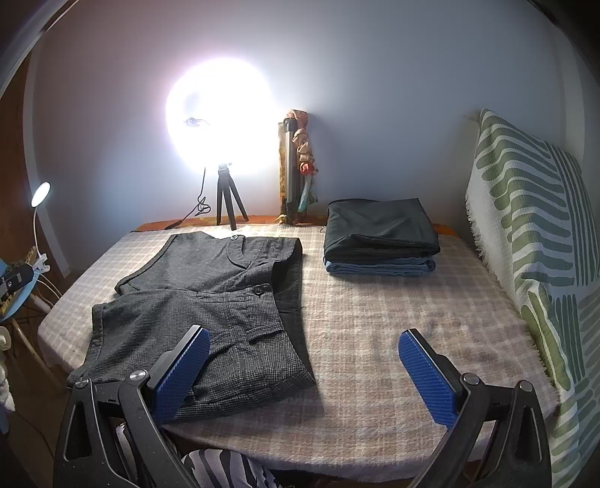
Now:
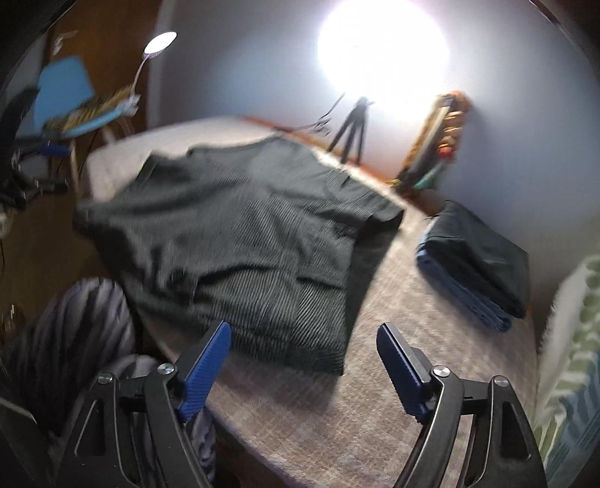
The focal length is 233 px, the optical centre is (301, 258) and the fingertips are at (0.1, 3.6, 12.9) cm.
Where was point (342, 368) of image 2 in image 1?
[315, 379]
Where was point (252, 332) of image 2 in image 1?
[243, 393]
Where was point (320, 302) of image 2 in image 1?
[273, 348]
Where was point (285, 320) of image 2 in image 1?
[257, 373]
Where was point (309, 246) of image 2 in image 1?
[244, 314]
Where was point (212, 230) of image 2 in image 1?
[174, 344]
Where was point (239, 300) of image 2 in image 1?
[222, 380]
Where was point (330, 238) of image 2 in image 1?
[254, 300]
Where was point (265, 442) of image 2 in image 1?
[301, 454]
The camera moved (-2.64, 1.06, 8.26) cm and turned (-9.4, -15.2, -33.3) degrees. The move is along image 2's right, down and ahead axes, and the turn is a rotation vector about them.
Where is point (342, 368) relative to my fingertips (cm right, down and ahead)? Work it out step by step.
Match in image 1: (315, 379)
Lens distortion: too large to triangulate
Depth by eye ≈ 18.1 cm
Right of the camera ≈ 3.5 cm
Down from the camera ≈ 9.4 cm
From the fingertips = (right, down, depth) - fingertips = (3.5, 9.4, 18.1) - (0.1, 3.6, 12.9) = (3.4, 5.8, 5.2) cm
Would the fingertips close on that exact spot? no
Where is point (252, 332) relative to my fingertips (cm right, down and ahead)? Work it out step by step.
Match in image 1: (243, 393)
Lens distortion: too large to triangulate
Depth by eye ≈ 18.5 cm
Right of the camera ≈ -4.1 cm
Down from the camera ≈ 6.1 cm
From the fingertips = (right, down, depth) - fingertips = (-4.1, 6.1, 18.5) - (0.1, 3.6, 12.9) = (-4.2, 2.5, 5.6) cm
Would the fingertips close on that exact spot? no
